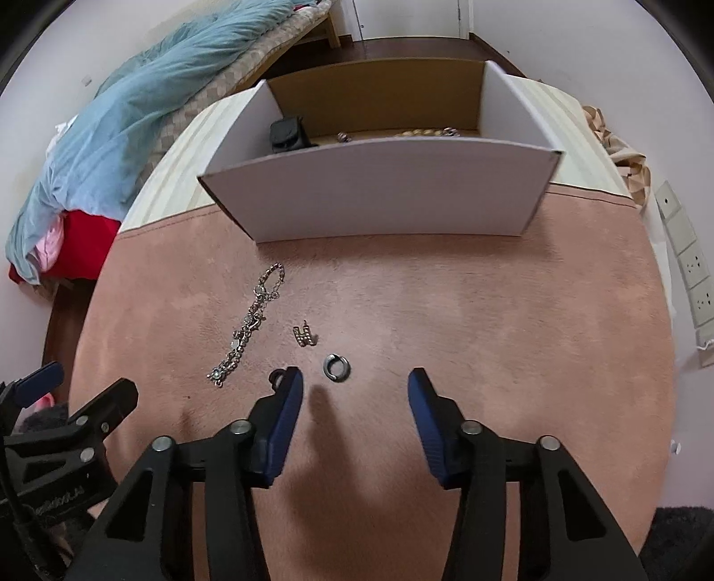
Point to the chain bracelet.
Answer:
(248, 324)

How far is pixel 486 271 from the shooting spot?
0.14m

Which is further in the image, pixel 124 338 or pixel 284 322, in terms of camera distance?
pixel 124 338

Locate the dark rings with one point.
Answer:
(337,368)

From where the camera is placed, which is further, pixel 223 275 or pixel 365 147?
pixel 223 275

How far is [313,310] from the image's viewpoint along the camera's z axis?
154 millimetres

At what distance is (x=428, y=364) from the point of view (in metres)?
0.13

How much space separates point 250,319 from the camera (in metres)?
0.16

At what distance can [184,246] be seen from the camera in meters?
0.20

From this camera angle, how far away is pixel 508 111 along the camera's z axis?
0.12m

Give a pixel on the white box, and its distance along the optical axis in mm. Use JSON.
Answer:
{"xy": [379, 188], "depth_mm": 125}

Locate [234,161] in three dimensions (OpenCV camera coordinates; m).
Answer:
(-0.073, -0.087, 0.140)

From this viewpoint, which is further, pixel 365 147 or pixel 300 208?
pixel 300 208

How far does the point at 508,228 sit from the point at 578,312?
67mm

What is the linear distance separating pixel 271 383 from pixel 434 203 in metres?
0.13

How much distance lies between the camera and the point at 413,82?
0.15 m

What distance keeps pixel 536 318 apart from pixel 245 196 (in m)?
0.17

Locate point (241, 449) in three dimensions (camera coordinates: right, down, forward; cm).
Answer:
(-3.3, 4.3, 6.8)

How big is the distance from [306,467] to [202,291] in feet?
0.45

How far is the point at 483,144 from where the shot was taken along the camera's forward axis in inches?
3.60
